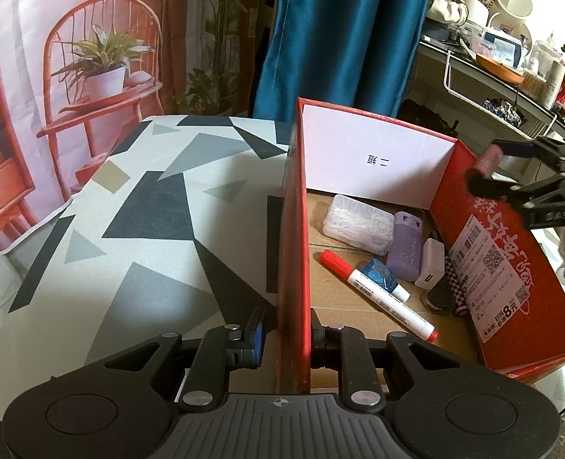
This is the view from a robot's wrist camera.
**Question:** Which object has the greater depth, pixel x=425, y=138 or pixel x=173, y=258?
**Answer:** pixel x=425, y=138

**Question:** Say the depth of pixel x=372, y=67. Roughly is fine. Spell it out.
**Answer:** fifty-two centimetres

**Question:** What's the camera depth reading for pixel x=218, y=256? Roughly is fine. Spell it out.
**Answer:** twenty-eight centimetres

**Question:** Could you estimate how far pixel x=210, y=26 is from the camera? Roughly is fine. Spell it out.
**Answer:** eighty-seven centimetres

